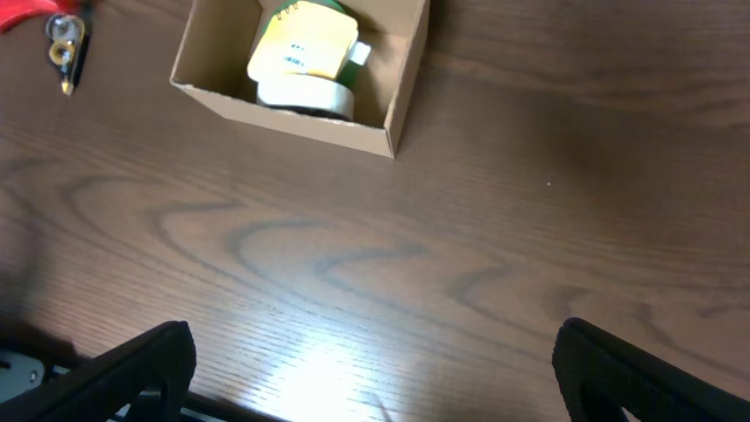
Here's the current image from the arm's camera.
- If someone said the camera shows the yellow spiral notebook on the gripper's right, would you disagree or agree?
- disagree
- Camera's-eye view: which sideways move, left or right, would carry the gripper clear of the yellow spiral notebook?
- right
